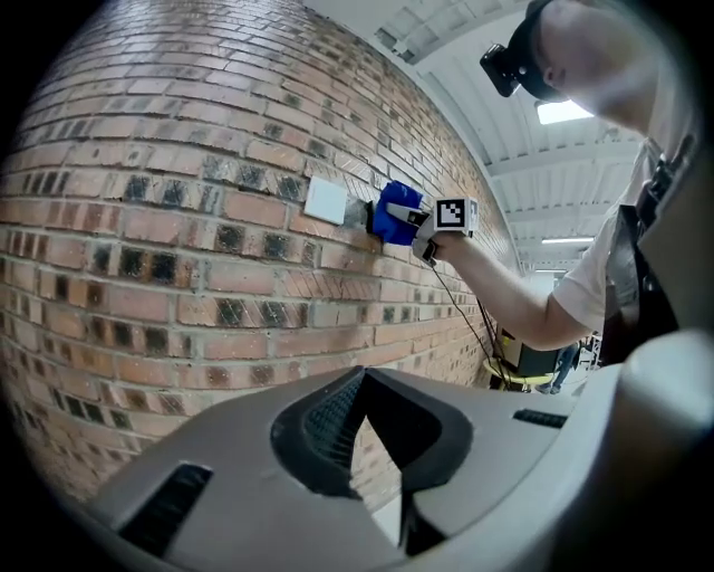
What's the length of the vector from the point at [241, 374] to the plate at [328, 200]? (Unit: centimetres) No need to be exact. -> They're about 39 centimetres apart.
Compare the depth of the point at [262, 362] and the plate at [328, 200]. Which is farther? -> My answer is the plate at [328, 200].
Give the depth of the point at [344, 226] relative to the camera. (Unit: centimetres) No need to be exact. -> 37 centimetres or so.
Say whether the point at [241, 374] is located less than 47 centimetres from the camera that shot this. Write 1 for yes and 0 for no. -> 1
